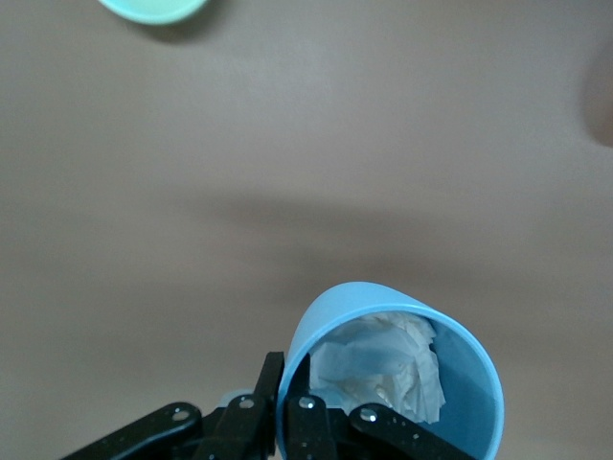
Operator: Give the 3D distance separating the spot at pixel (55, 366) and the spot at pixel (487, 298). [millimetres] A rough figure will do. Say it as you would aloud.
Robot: five hundred seventy-seven millimetres
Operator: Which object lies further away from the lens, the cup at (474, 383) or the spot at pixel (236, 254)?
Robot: the spot at pixel (236, 254)
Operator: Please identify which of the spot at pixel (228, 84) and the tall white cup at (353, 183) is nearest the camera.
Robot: no tall white cup in view
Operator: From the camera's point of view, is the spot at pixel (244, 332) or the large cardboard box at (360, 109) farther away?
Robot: not in frame
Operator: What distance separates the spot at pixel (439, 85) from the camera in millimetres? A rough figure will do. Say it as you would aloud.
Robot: four hundred seventeen millimetres
